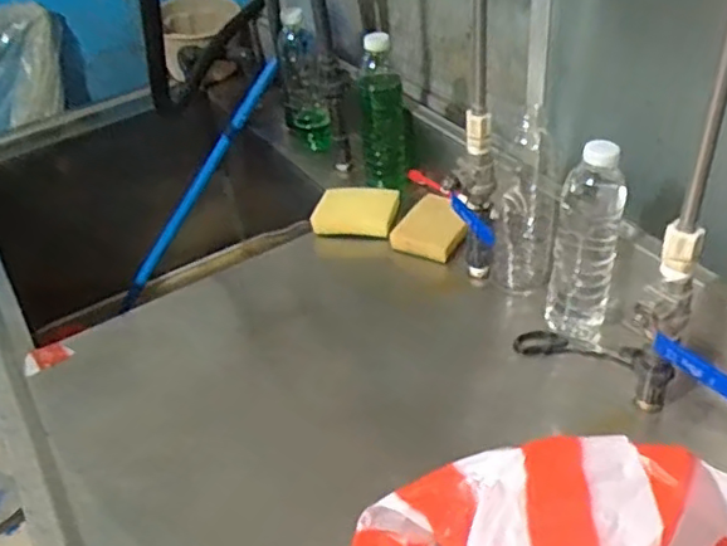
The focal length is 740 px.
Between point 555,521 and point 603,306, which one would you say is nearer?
point 555,521

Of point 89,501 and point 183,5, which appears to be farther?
point 183,5

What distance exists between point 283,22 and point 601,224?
0.573 m

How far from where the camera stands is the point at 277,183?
1622mm

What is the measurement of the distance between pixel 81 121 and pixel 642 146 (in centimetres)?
94.6

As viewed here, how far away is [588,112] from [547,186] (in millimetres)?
105

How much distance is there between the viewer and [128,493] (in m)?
0.702

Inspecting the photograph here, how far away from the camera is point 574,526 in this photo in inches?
12.64

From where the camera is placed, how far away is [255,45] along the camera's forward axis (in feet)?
4.284

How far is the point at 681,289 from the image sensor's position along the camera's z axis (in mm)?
596

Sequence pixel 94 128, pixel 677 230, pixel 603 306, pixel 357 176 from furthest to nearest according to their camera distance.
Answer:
pixel 94 128, pixel 357 176, pixel 603 306, pixel 677 230

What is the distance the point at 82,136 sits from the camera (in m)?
1.331

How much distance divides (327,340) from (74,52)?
2.975 ft

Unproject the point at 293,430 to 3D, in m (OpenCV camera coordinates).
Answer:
(-0.082, 0.186, 0.871)

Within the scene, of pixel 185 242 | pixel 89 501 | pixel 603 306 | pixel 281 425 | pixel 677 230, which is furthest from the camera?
pixel 185 242

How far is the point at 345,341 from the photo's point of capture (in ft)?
3.011

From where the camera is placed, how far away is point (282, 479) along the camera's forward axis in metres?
0.832

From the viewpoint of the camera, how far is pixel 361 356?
0.909 meters

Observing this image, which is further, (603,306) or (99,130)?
(99,130)

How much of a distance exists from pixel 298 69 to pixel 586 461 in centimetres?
87.1

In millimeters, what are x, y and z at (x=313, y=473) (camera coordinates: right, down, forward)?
(-57, 229, 845)

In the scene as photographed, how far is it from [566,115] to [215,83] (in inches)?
27.27

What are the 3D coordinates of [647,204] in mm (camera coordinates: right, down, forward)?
(311, -75, 810)
